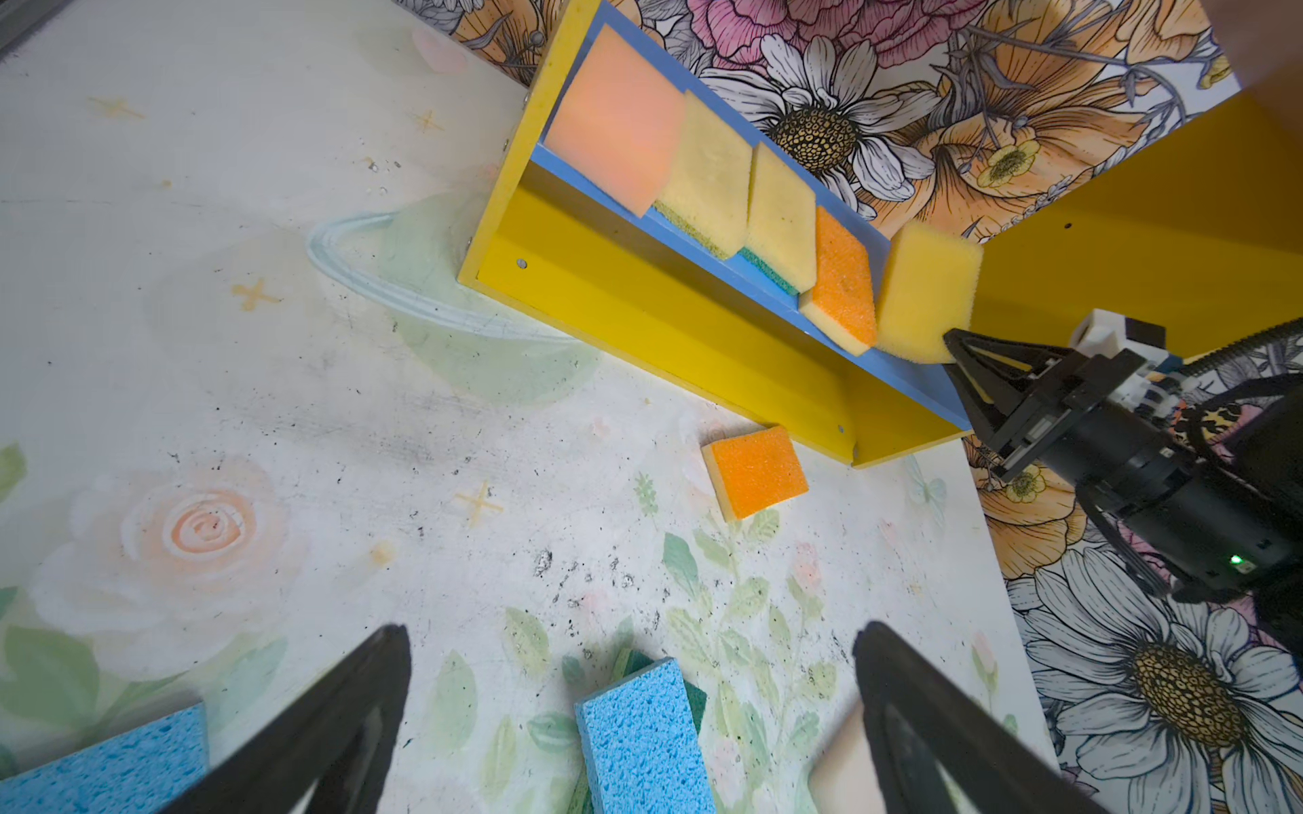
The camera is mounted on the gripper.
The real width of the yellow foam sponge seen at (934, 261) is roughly 3.1 inches.
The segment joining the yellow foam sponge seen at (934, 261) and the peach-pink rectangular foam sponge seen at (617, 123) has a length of 11.8 inches.
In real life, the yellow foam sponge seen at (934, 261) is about 4.4 inches long.
